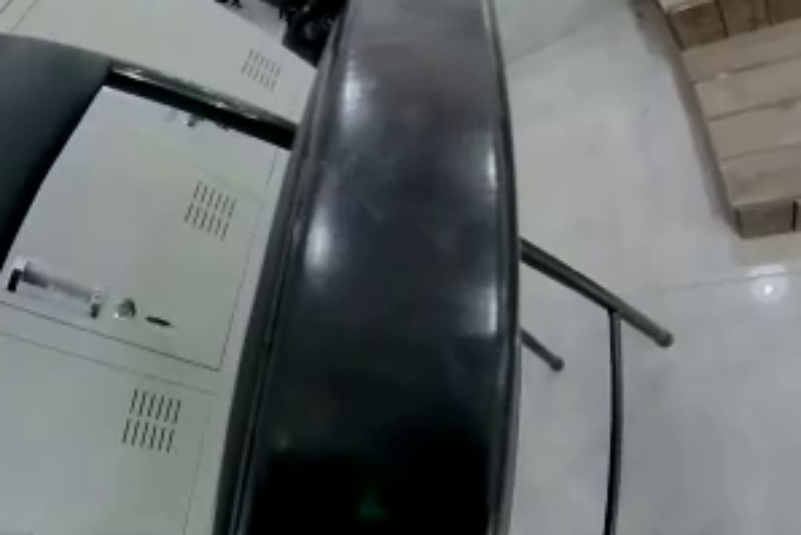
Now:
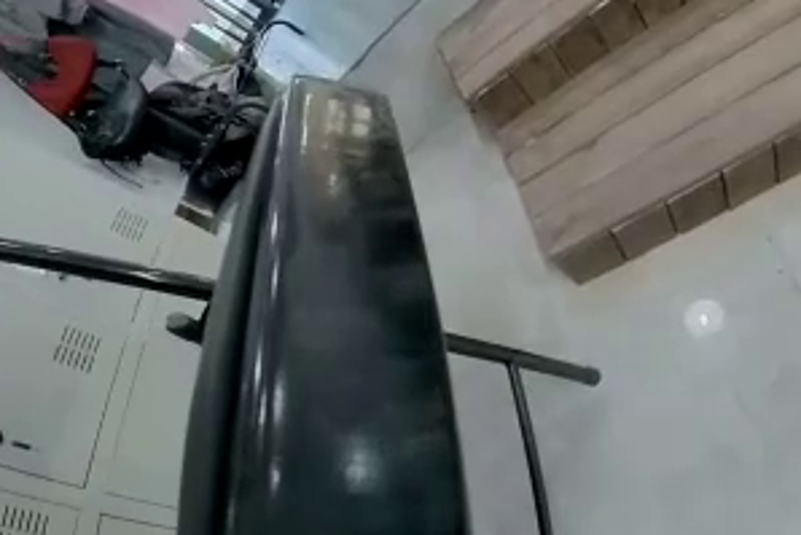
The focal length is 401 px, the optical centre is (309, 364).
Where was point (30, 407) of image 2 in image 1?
[157, 275]
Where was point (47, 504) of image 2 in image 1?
[179, 387]
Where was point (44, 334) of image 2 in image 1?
[172, 190]
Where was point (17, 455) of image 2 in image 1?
[143, 330]
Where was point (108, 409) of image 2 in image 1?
[243, 282]
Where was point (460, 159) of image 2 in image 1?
[619, 62]
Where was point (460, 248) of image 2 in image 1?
[616, 163]
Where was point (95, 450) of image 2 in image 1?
[229, 327]
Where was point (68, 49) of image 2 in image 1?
out of view
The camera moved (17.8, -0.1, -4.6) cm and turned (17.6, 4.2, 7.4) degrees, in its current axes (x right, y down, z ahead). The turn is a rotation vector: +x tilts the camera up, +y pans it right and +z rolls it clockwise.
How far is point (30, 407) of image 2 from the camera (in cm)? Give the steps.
Same point in image 1: (157, 275)
Lens distortion: too large to triangulate
Depth ≈ 50.7 cm
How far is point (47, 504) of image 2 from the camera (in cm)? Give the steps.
Same point in image 1: (179, 387)
Lens distortion: too large to triangulate
Depth ≈ 47.7 cm
